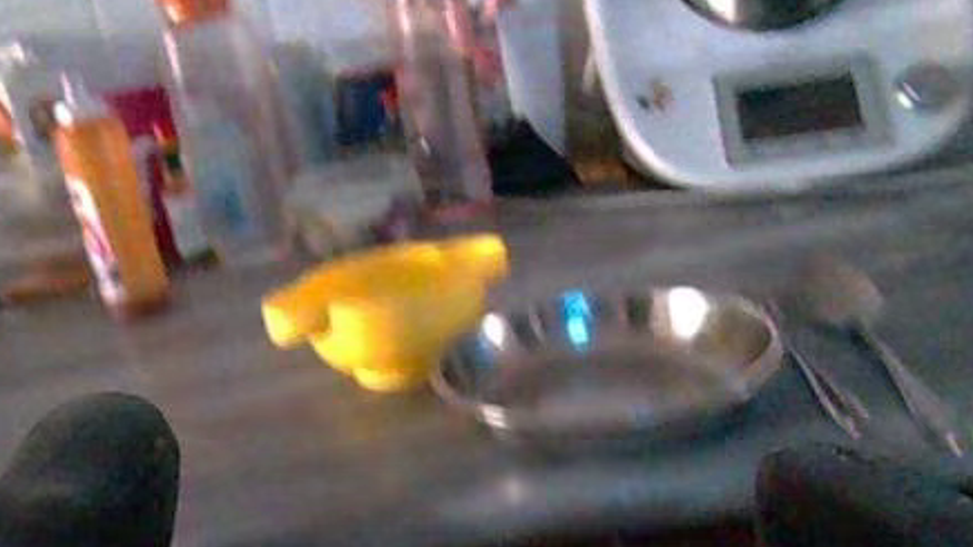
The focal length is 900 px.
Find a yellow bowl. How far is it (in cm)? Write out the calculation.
Pixel: (382, 313)
Edges: (272, 342), (483, 300)
Span in the image = √((483 - 272)² + (342 - 300)²) = 215 px
Actual span ≈ 11.2 cm
Distance = focal length · actual span / span in the image = 900 · 11.2 / 215 = 46.9 cm
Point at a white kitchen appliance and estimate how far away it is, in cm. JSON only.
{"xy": [728, 103], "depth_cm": 70.1}
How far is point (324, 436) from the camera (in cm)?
44.5
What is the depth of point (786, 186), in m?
0.69
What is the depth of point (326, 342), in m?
0.47
